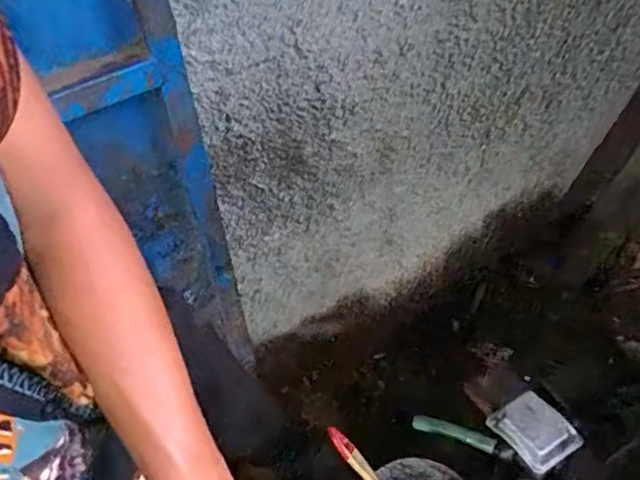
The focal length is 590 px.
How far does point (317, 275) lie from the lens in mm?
1276

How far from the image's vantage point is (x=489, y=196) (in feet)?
4.541

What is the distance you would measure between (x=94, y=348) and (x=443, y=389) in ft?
3.602

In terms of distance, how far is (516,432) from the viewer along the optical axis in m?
0.701

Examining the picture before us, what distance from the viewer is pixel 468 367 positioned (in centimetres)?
135.5

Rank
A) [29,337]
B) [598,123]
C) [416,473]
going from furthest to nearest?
[598,123] > [416,473] > [29,337]

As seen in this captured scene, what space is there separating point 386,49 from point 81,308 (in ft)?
2.331

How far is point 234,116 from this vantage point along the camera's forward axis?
2.799ft

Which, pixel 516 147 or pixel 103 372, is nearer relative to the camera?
pixel 103 372

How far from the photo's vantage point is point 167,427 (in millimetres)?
362

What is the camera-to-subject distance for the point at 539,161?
1383mm

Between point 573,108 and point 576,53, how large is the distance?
0.462 feet

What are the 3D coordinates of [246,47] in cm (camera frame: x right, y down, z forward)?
(-9.9, -25.6, 79.0)

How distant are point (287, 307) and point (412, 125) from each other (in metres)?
0.469

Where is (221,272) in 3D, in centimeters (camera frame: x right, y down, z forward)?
(-16.8, 5.5, 99.5)

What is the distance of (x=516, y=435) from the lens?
70.0 centimetres

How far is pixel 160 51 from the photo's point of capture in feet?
2.175

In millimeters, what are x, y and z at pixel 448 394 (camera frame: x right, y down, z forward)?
(283, 345, 1324)

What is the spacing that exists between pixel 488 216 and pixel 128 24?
1.015 meters

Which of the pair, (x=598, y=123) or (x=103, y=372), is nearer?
(x=103, y=372)

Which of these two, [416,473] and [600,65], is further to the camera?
[600,65]

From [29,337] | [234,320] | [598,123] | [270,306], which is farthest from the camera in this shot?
[598,123]

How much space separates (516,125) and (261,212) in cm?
57.2
